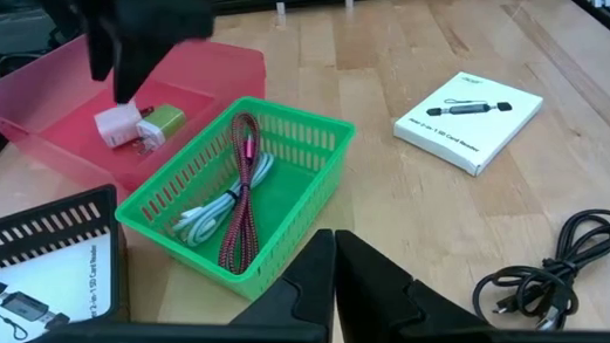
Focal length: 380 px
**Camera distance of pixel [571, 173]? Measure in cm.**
31.5 cm.

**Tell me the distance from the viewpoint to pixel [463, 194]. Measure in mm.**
308 mm.

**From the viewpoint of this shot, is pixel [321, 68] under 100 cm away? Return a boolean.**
True

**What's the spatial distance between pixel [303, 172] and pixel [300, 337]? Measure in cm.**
30.6 cm.

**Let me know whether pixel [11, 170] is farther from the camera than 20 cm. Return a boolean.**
True

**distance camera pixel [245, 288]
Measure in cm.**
22.8 cm.

